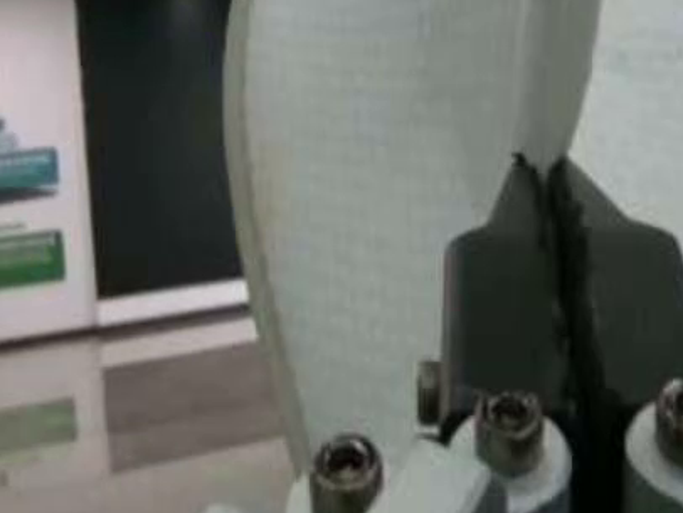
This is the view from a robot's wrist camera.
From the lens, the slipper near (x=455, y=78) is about 15 cm away.
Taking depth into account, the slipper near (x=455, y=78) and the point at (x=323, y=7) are 4 cm apart.
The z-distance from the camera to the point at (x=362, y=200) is 16 cm.
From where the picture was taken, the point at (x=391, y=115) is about 16 cm away.
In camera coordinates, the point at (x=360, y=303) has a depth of 16 cm.
